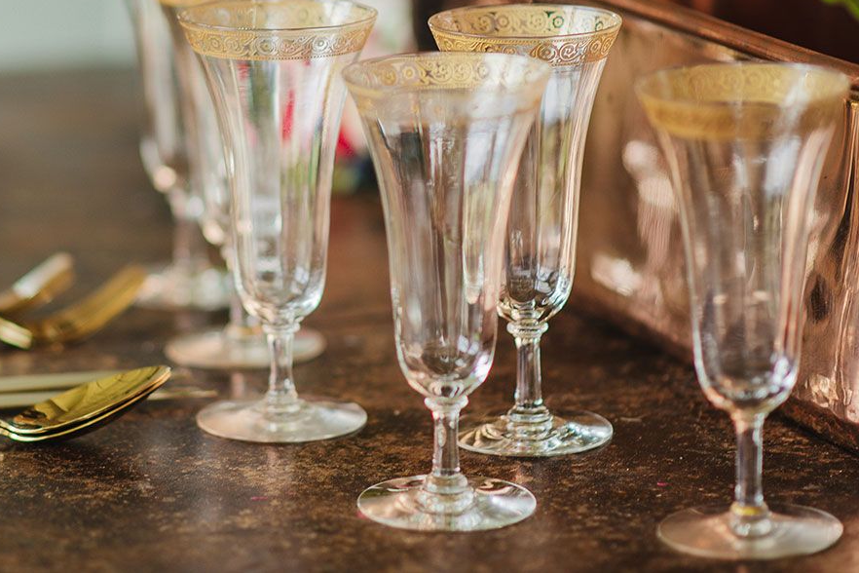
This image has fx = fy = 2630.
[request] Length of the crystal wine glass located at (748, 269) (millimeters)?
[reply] 164 mm
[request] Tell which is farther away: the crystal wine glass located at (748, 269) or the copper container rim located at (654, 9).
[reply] the copper container rim
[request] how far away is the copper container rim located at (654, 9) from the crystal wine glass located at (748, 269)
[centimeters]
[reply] 18.5 cm
